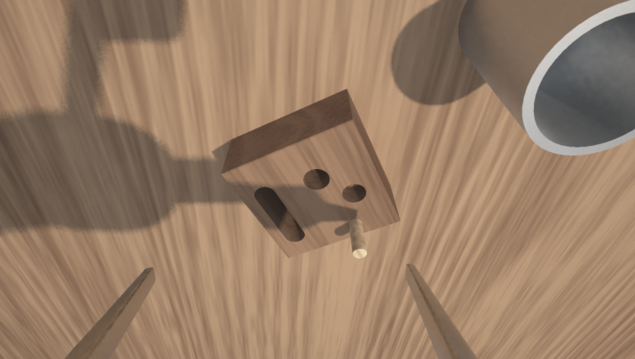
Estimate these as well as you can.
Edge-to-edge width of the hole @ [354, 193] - 12 mm
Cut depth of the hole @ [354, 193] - 12 mm
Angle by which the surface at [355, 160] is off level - 0 deg
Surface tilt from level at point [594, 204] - 0 deg
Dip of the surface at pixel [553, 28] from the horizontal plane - 88 deg
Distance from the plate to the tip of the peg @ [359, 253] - 20 mm
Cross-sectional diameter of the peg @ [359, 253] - 7 mm
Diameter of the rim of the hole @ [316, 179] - 13 mm
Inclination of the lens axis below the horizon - 52 deg
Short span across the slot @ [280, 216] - 11 mm
